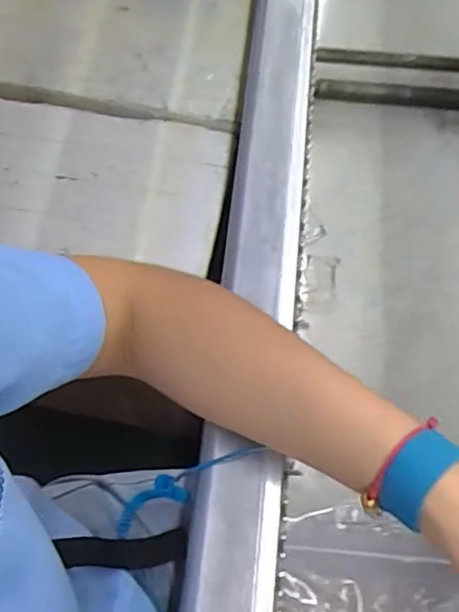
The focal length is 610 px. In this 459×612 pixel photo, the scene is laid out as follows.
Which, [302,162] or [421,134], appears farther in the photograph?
[421,134]

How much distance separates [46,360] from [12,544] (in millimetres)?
84

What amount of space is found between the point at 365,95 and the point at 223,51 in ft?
1.00

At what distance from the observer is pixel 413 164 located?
597 millimetres

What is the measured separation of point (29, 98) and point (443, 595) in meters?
0.72

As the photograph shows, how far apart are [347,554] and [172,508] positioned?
0.17m

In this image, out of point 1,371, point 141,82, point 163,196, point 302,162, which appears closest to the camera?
point 1,371

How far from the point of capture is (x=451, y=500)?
25.9cm

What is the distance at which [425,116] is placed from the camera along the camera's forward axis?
609 millimetres

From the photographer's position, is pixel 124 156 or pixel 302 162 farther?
pixel 124 156

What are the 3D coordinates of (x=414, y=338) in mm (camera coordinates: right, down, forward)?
(152, 26, 513)

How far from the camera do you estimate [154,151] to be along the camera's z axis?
2.493 feet

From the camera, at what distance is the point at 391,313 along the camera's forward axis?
52.6cm

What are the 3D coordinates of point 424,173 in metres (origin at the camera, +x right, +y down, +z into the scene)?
(0.187, -0.127, 0.593)

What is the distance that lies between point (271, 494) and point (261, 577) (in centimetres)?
4.3

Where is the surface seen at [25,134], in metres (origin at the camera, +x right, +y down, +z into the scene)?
(-0.259, -0.217, 0.766)

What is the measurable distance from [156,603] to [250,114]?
401 millimetres

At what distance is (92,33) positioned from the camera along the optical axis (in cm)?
81.7

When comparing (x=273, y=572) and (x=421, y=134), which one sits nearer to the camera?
(x=273, y=572)

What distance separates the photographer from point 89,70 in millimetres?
804

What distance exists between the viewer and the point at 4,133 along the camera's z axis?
764mm

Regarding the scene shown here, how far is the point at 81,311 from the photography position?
0.30 m

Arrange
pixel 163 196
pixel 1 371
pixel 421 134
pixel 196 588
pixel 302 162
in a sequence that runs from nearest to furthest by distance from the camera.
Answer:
1. pixel 1 371
2. pixel 196 588
3. pixel 302 162
4. pixel 421 134
5. pixel 163 196
